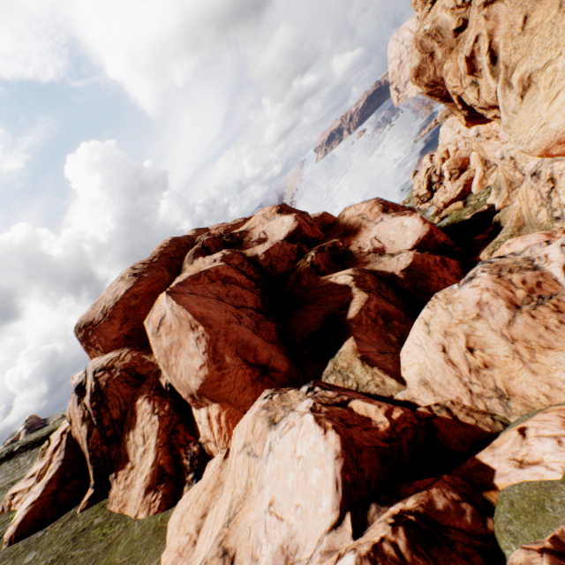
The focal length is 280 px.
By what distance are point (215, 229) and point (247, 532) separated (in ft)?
160

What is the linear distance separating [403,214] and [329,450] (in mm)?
30542

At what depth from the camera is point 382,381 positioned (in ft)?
50.0

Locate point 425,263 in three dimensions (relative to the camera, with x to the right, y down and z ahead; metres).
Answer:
(13.97, -1.85, 27.52)

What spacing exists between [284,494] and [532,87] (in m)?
27.5

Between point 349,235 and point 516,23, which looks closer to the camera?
point 516,23

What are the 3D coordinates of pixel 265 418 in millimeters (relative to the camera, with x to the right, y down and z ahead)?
(-820, 6457, 13461)

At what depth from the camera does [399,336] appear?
70.5 ft

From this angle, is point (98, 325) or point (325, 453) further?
point (98, 325)

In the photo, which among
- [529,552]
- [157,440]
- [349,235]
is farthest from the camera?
[349,235]

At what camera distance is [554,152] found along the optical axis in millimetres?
17984

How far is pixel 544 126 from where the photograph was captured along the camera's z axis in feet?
58.6

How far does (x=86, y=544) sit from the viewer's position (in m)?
22.2

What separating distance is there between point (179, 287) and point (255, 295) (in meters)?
8.99

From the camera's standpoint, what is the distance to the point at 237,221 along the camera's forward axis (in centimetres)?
6200

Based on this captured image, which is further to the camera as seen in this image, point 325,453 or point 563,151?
point 563,151

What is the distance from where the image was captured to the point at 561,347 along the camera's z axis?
10633 millimetres

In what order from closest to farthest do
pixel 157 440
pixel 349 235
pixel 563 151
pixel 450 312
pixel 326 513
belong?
pixel 326 513 → pixel 450 312 → pixel 563 151 → pixel 157 440 → pixel 349 235

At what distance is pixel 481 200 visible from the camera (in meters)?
44.0

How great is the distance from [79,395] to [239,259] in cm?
2194

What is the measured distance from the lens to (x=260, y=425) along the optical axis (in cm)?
1320

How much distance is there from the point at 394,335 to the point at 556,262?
36.0 ft

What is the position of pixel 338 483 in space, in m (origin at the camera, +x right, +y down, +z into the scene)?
(1.66, 5.93, 8.34)
